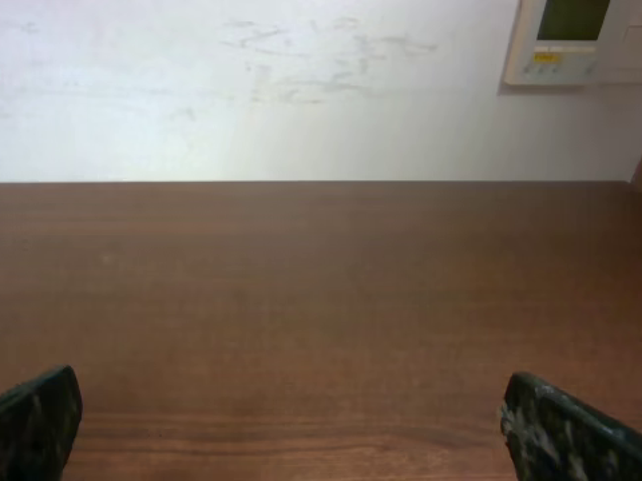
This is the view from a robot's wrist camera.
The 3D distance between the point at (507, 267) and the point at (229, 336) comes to 11.4 in.
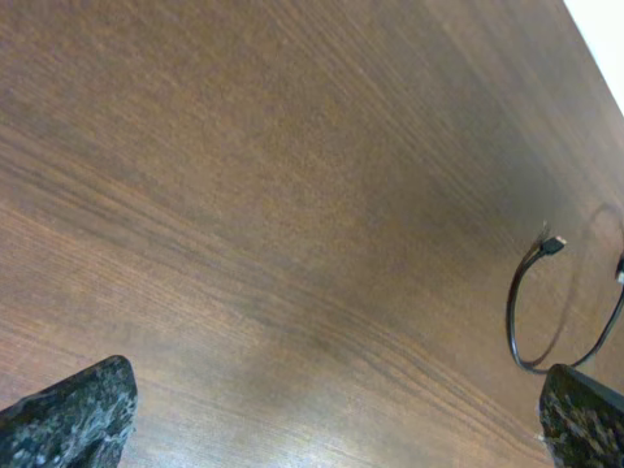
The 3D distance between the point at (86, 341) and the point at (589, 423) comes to 9.8 in.
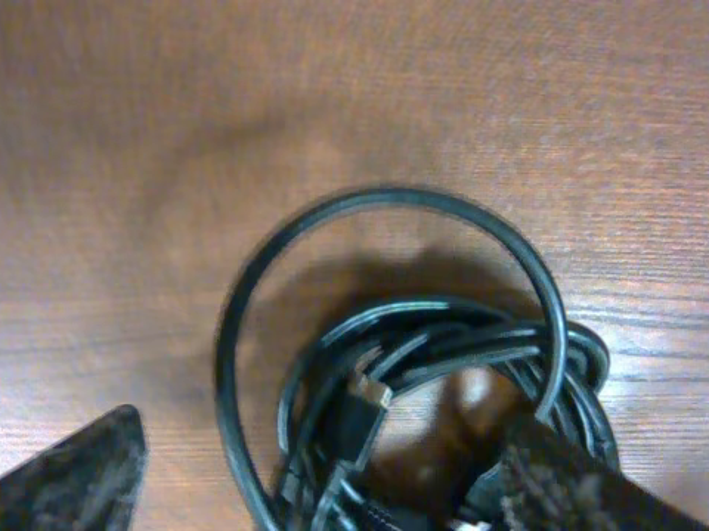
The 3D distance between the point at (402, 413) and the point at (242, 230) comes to 3.4 in.
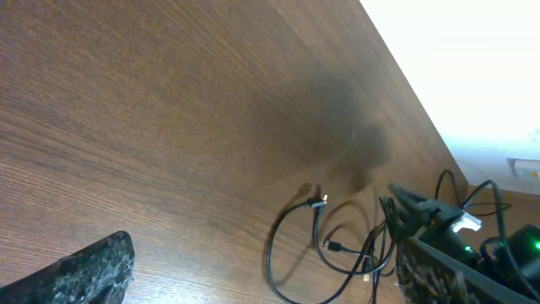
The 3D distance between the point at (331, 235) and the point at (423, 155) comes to 14.7 in.
